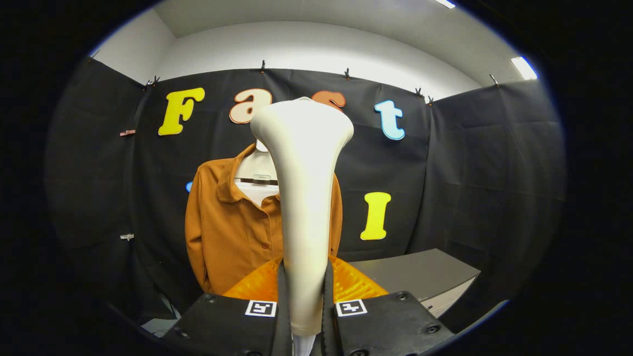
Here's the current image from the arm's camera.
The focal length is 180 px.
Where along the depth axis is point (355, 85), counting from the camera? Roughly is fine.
Its depth is about 92 cm.
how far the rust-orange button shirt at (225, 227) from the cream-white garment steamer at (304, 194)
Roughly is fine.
approx 40 cm
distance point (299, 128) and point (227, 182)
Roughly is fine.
Close to 35 cm.
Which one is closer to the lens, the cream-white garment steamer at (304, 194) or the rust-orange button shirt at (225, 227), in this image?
The cream-white garment steamer, it seems.
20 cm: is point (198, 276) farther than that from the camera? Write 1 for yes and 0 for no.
1
